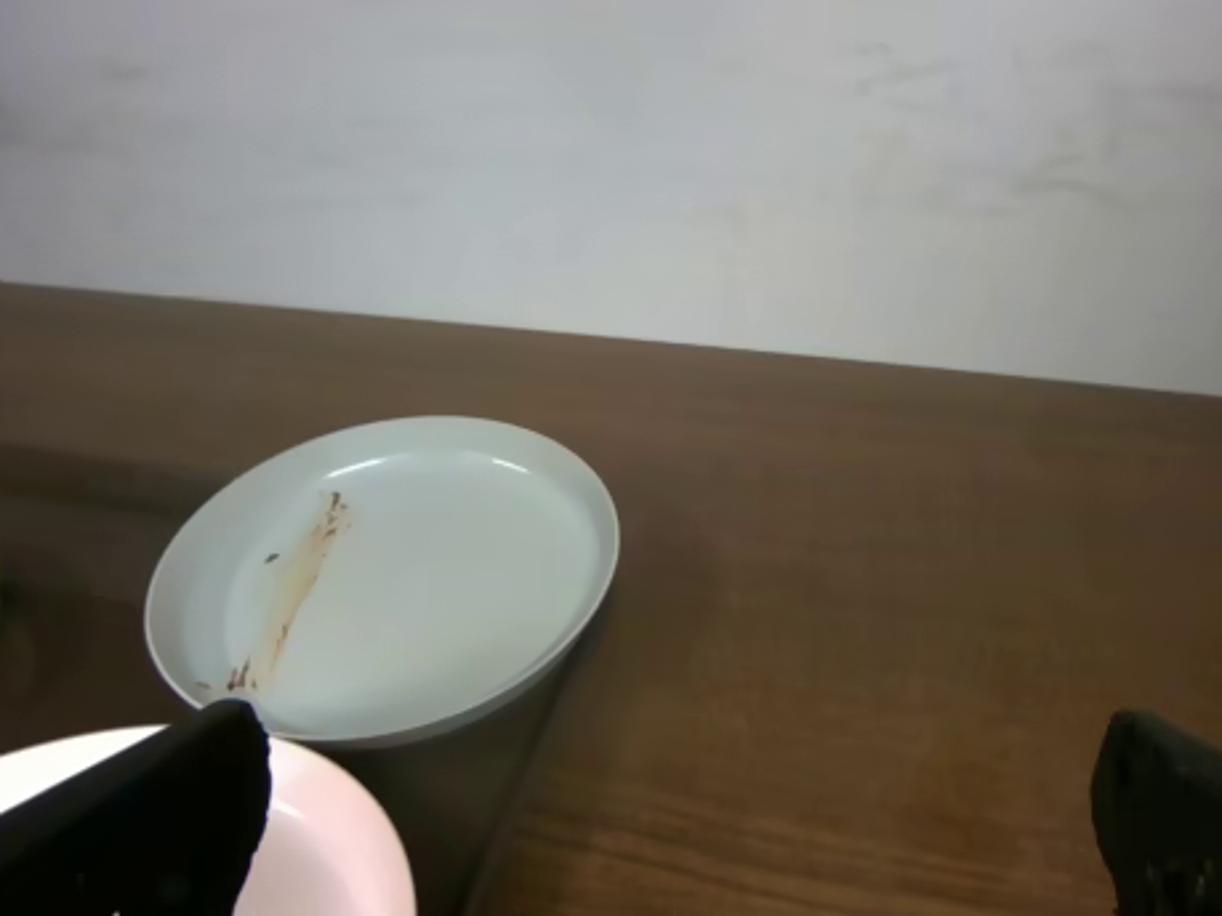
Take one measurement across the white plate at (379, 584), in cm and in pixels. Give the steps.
Physical size ≈ 18.1 cm
Opposite edges: (153, 581), (608, 581)
Apparent size = 608 - 153 = 455 px
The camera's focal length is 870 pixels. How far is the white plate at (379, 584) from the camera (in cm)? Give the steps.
Depth = focal length * physical size / apparent size = 870 * 18.1 / 455 = 34.6 cm
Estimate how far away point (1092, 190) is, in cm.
53.5
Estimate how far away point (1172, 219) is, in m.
0.534
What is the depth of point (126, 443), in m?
0.491
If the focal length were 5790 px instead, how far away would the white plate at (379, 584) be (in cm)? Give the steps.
Depth = focal length * physical size / apparent size = 5790 * 18.1 / 455 = 230.3 cm
